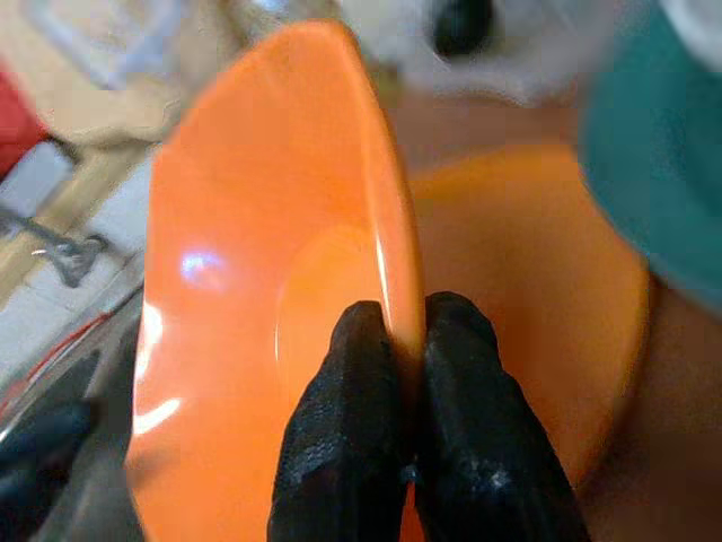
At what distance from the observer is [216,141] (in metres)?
0.184

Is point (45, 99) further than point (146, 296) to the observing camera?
Yes

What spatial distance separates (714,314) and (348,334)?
0.121 meters

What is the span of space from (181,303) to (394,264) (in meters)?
0.178

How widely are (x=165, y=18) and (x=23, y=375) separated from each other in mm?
625

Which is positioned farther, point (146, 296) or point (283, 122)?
point (146, 296)

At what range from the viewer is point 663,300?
144mm

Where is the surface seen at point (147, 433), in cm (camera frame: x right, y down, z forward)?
(-10.2, 8.0, 21.8)

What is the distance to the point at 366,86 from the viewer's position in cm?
9.5

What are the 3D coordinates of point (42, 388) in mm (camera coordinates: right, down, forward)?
(-457, 177, 658)

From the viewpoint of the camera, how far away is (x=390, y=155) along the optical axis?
0.282ft

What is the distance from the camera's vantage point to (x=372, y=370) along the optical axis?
0.227 ft

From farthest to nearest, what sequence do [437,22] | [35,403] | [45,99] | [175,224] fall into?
[35,403]
[45,99]
[437,22]
[175,224]

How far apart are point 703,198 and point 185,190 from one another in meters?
0.201

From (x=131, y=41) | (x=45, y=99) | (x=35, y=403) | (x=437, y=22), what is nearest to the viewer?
(x=437, y=22)

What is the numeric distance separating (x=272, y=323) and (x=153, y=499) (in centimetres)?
9.0

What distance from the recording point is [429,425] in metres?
0.065

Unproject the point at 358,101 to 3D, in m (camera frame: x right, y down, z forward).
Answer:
(0.000, -0.034, 0.094)

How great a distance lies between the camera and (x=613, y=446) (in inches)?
5.17

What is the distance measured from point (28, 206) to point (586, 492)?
2.385 feet

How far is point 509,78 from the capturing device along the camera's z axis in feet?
0.896

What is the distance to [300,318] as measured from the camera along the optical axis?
200mm

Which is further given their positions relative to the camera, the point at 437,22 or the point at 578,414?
the point at 437,22
